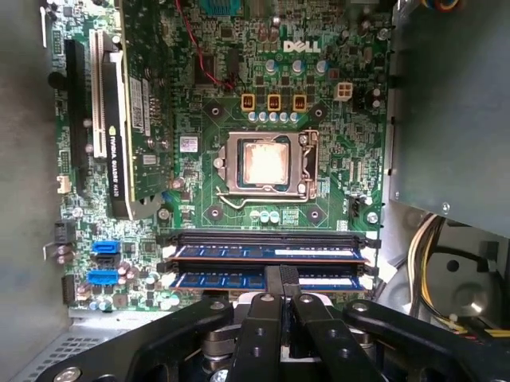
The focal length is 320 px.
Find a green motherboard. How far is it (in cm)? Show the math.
Pixel: (245, 123)
Edge pixels: (58, 155), (382, 155)
Size in the image = 382 − 58 = 324 px
Real size ≈ 24.3 cm
Depth = focal length × real size / size in the image = 320 × 24.3 / 324 = 24.0 cm
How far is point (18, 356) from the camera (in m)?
0.204
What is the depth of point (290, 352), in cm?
12.2
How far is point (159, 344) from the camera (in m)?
0.090
